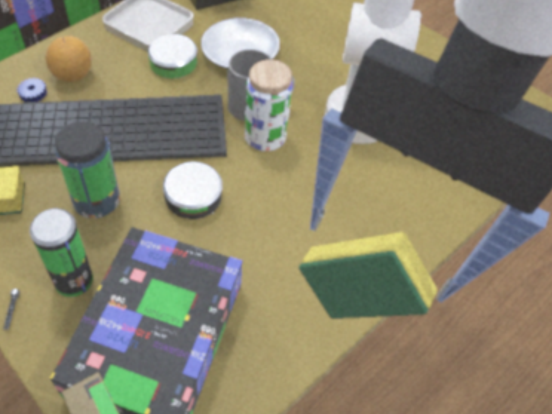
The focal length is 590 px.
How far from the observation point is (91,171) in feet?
2.446

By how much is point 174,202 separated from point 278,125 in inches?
7.75

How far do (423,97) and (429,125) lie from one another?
1.9 cm

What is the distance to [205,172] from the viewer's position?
0.853 meters

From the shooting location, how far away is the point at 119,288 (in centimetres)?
69.7

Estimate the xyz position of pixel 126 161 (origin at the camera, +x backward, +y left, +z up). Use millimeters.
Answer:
(-896, 231, 71)

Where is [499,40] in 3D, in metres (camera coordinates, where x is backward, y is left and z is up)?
(-0.310, -0.111, 0.083)

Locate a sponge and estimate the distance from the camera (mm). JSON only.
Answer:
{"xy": [368, 278], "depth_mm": 481}

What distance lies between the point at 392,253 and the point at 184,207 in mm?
421

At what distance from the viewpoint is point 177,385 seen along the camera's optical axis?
0.635m

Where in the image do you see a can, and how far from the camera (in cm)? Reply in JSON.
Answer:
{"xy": [172, 57], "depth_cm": 99.7}

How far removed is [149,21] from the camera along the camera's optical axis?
1101mm

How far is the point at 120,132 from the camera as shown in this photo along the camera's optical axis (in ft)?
2.989

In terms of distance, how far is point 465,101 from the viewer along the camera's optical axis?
0.344 meters

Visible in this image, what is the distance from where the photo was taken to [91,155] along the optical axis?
0.728 metres
